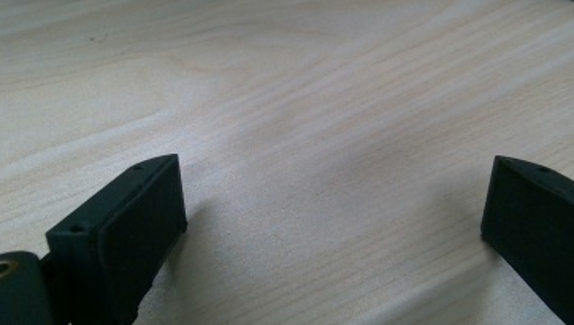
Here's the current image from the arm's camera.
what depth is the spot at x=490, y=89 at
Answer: 11.9 centimeters
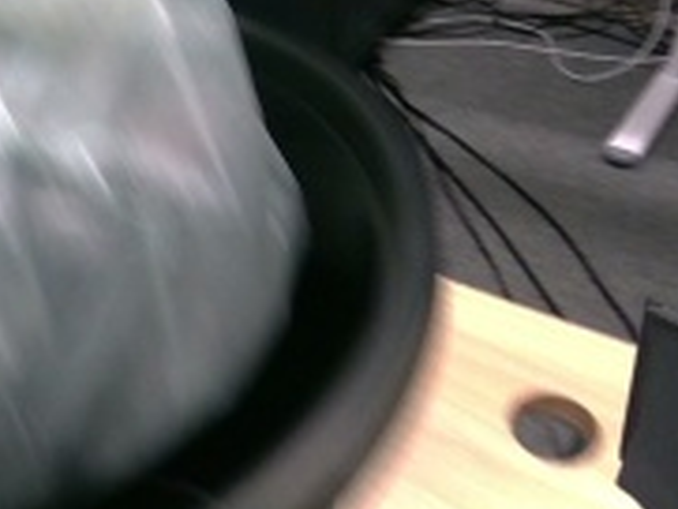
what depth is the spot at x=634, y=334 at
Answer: 141.2 centimeters
